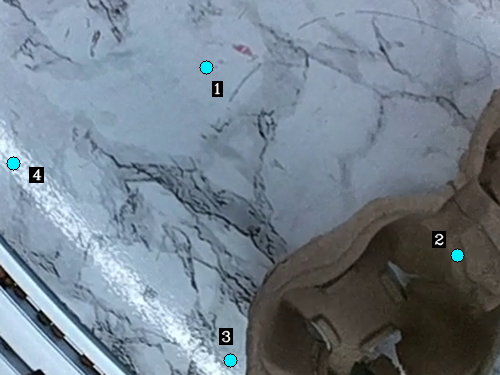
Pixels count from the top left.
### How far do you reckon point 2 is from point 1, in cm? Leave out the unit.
13.6

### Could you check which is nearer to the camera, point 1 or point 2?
point 2

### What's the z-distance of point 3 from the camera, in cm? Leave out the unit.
21.3

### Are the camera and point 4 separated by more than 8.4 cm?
yep

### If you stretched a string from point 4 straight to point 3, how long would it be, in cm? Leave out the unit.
14.1

